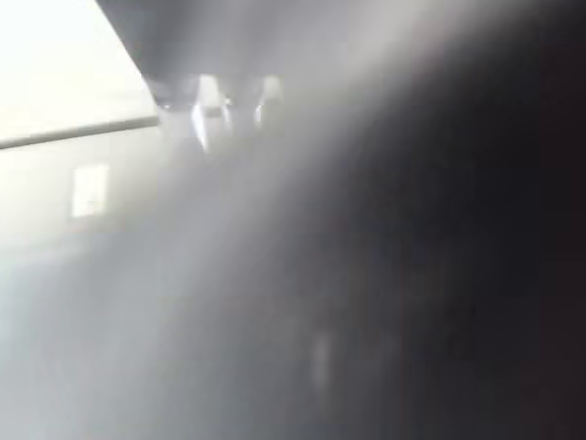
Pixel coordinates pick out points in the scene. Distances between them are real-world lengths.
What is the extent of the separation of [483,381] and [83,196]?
1017 mm

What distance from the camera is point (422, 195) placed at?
7.8 cm

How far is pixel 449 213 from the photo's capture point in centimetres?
6.9

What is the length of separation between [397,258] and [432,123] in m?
0.04

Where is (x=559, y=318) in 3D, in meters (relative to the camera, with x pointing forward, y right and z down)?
(0.060, 0.052, 0.019)

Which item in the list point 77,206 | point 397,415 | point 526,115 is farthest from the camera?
point 77,206

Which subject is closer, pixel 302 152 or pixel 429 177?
pixel 429 177

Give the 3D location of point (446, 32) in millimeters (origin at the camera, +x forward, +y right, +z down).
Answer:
(71, 34, -41)

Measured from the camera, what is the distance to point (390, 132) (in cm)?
8.1

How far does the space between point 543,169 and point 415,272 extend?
0.131 ft

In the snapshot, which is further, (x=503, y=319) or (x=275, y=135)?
(x=275, y=135)

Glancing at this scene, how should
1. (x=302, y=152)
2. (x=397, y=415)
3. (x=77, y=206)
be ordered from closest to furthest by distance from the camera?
(x=397, y=415), (x=302, y=152), (x=77, y=206)

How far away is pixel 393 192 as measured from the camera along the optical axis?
0.09 metres

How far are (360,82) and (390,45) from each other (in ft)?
0.04

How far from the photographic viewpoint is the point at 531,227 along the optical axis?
8.3 cm

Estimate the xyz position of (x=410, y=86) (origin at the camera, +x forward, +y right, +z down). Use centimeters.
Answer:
(7.4, 2.7, -3.1)

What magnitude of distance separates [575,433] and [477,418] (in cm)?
3.3

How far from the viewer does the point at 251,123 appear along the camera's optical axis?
0.12 meters

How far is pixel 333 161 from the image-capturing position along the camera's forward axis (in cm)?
11.2

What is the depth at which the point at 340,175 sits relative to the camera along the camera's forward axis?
0.11 m

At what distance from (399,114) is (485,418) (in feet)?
0.23

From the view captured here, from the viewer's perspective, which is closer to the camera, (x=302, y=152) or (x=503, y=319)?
(x=503, y=319)

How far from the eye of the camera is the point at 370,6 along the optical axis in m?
0.08
